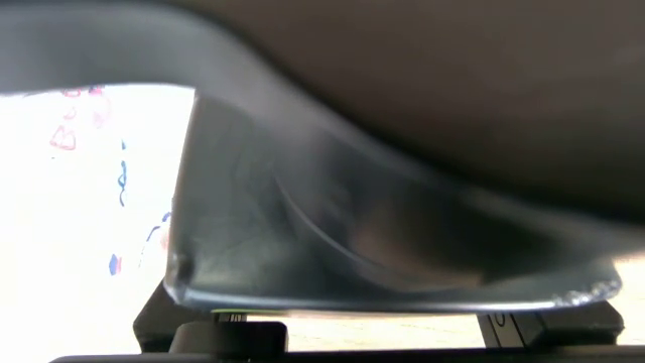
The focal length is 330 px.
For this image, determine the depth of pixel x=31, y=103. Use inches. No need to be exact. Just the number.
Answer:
8
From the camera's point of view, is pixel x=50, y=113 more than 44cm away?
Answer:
no
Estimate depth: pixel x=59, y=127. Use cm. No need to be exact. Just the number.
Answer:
20
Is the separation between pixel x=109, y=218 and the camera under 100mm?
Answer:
no
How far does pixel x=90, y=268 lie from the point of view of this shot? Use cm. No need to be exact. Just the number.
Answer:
19
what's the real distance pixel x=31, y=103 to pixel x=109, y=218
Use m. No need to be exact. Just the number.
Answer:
0.09
